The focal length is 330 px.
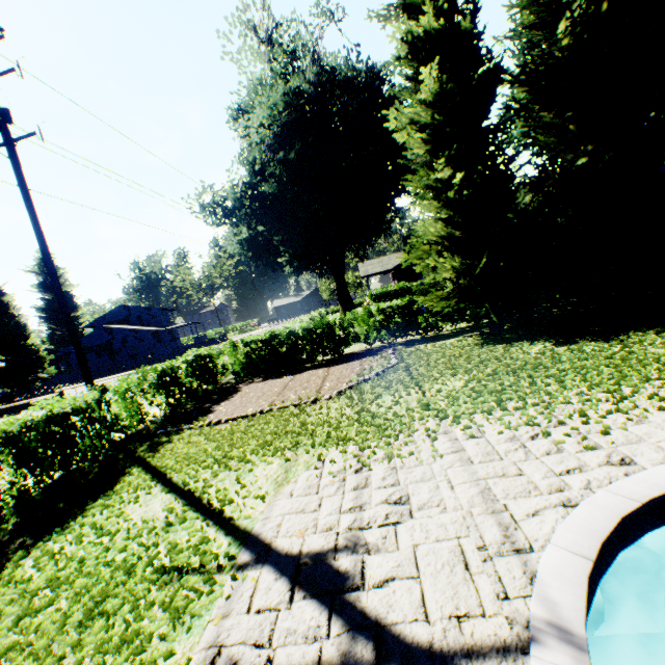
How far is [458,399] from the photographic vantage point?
6.48m

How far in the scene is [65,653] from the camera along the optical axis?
10.0ft

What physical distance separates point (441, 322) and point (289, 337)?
20.8 ft

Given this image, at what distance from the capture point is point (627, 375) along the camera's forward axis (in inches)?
224

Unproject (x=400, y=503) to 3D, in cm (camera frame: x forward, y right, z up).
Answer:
(395, 81, -203)

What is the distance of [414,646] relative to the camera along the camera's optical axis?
93.7 inches

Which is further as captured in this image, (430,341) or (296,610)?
(430,341)

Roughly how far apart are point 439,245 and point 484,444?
8615 millimetres

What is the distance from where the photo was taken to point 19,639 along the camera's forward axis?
3.27 meters

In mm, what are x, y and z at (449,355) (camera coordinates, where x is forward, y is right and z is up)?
(9898, 3480, -696)

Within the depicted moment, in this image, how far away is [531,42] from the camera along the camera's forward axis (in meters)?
9.68

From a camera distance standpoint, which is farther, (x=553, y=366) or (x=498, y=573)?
(x=553, y=366)

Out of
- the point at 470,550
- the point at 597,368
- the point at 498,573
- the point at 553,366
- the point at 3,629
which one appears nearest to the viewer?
the point at 498,573

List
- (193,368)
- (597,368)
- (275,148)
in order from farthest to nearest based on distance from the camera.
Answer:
(275,148)
(193,368)
(597,368)

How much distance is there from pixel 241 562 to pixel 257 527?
1.80 ft

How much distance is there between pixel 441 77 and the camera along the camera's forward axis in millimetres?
10555

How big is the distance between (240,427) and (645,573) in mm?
7347

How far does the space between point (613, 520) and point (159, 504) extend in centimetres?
600

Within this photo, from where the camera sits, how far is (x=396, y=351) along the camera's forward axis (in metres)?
12.6

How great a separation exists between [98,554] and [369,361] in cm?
907

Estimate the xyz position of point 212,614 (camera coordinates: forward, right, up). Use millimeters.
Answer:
(3080, -1112, -2613)

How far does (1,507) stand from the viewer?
5828 millimetres

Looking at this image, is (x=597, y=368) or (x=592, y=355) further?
(x=592, y=355)
